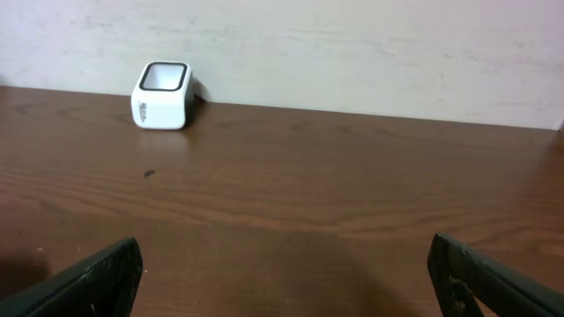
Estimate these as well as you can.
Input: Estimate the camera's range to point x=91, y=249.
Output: That's 28.0cm.
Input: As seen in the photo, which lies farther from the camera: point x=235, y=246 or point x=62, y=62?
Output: point x=62, y=62
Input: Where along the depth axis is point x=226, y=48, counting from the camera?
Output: Its depth is about 55.4cm.
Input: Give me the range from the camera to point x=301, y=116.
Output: I'd estimate 57.4cm.
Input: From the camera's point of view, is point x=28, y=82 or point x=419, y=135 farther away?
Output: Farther: point x=28, y=82
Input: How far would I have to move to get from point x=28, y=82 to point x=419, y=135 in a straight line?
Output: I'd say 82.8cm.
